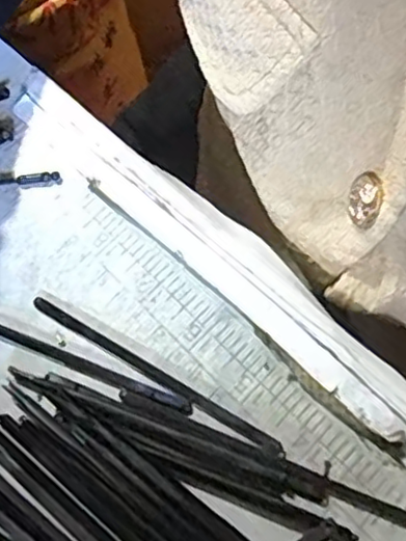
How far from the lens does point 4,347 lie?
25.5 cm

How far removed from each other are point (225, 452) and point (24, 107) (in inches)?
6.33

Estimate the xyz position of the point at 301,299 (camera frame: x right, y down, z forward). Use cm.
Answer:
(3.4, 0.9, 25.0)

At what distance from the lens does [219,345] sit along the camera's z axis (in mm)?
252

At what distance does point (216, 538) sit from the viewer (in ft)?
0.747

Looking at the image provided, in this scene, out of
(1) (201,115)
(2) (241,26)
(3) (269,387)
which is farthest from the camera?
(1) (201,115)

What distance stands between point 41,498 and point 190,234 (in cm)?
10.3

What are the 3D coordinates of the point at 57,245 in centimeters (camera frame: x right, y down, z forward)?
(-5.6, -1.0, 26.8)

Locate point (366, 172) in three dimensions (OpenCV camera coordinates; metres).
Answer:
(0.056, -0.034, 0.243)

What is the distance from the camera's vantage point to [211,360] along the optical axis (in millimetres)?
250

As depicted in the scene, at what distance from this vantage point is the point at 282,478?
0.236 m

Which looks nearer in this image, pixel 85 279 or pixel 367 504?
pixel 367 504

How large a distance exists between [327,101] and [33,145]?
12.6 cm

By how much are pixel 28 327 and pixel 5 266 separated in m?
0.026

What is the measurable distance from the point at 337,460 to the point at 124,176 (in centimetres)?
12.8

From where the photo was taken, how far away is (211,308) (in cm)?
25.6

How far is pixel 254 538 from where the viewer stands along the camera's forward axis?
22.7 centimetres

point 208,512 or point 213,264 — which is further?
point 213,264

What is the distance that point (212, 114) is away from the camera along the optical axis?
393 millimetres

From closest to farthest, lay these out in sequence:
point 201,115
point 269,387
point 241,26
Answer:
point 241,26, point 269,387, point 201,115

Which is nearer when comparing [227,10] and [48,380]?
[227,10]

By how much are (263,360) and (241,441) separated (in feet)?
0.091

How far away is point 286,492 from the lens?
0.235m
